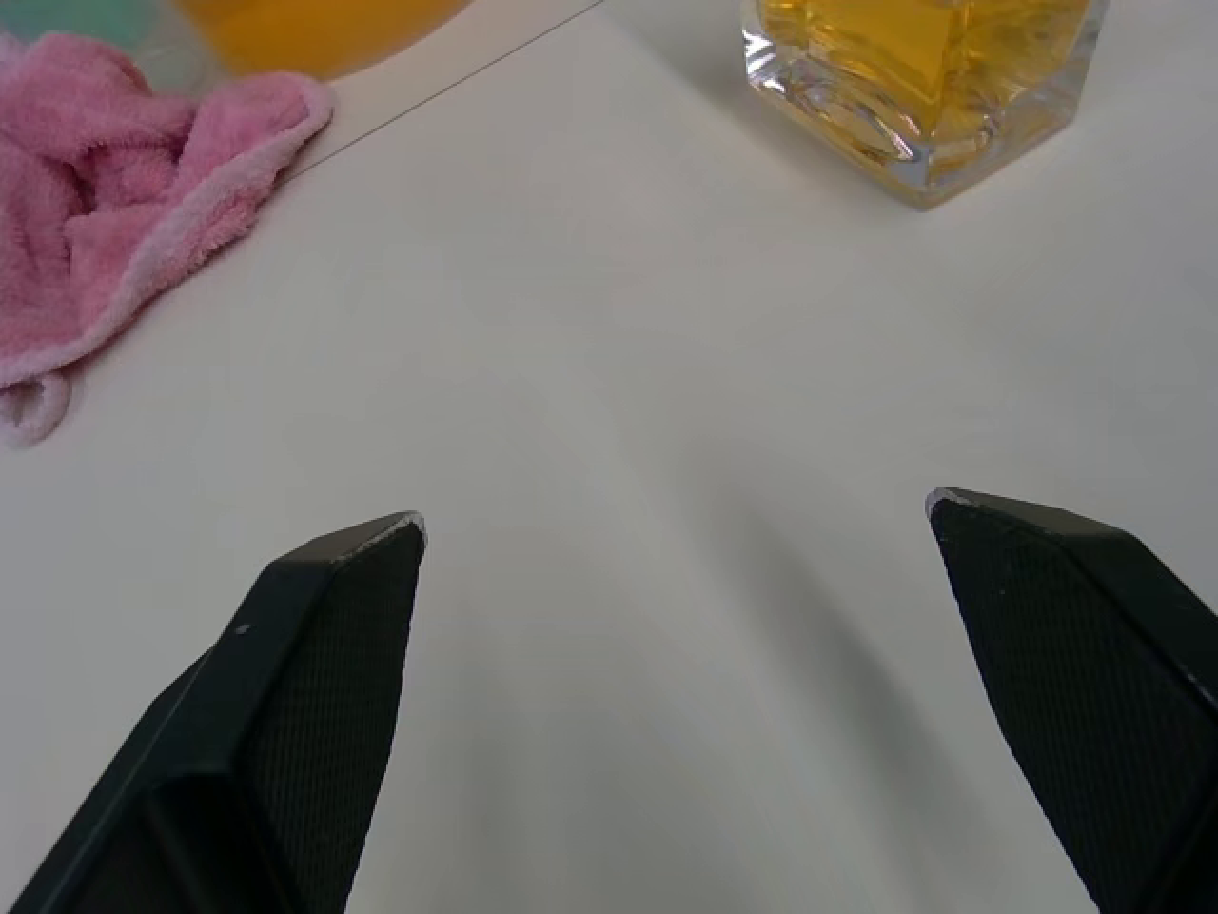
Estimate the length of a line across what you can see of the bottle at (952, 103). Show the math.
Actual size ~ 8.2 cm
Edge pixels: (779, 103), (1076, 103)
Size in pixels = 1076 - 779 = 297 px
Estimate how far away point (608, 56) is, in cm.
29.3
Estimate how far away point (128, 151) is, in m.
0.29
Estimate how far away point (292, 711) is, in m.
0.06
